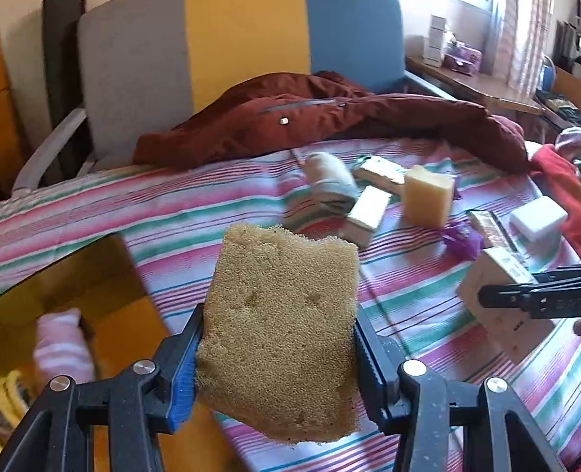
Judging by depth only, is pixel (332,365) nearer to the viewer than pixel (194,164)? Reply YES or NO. YES
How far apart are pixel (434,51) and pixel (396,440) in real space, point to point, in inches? 53.5 inches
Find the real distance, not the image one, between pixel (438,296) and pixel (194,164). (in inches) 13.6 inches
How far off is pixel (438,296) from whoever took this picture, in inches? 10.2 inches
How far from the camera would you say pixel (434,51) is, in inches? 39.0 inches
